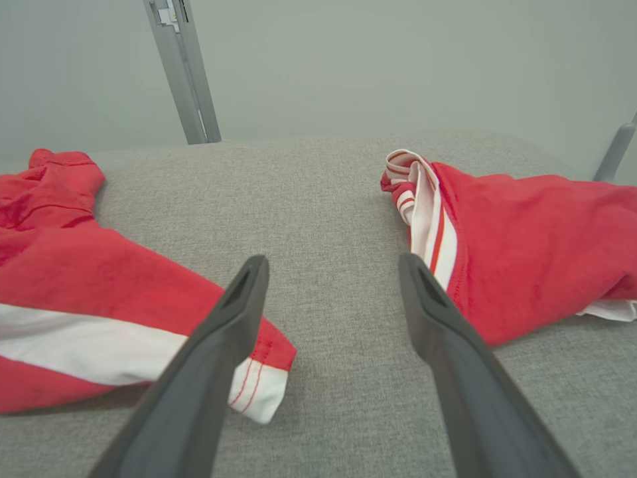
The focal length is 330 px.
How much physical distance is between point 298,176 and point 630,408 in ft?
0.90

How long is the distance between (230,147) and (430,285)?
35.7 centimetres

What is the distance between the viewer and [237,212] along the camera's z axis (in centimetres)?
26.6

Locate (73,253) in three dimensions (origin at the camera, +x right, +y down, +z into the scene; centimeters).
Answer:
(-12.7, 0.7, 16.6)

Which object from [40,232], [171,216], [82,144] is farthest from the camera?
[82,144]

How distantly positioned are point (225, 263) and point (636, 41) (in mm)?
932

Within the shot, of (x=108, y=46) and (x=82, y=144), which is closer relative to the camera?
(x=108, y=46)

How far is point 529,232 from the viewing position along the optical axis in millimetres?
195

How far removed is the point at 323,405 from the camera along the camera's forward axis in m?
0.15

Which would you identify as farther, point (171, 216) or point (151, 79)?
point (151, 79)

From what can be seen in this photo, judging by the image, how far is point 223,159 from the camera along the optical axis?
0.35 m

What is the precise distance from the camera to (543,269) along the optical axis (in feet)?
0.58

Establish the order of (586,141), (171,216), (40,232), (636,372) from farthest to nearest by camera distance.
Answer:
1. (586,141)
2. (171,216)
3. (40,232)
4. (636,372)

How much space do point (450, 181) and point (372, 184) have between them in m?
0.08

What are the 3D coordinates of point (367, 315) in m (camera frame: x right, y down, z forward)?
(0.028, 0.044, 0.188)

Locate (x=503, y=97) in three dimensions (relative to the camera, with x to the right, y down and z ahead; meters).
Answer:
(0.403, -0.307, 0.698)

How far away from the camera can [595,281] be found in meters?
0.17

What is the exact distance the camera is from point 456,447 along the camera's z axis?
0.209 ft

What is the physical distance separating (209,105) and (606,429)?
0.74 meters

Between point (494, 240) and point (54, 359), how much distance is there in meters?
0.24

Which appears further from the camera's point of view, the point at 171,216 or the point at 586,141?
the point at 586,141

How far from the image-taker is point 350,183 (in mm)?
300

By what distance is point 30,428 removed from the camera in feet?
0.48
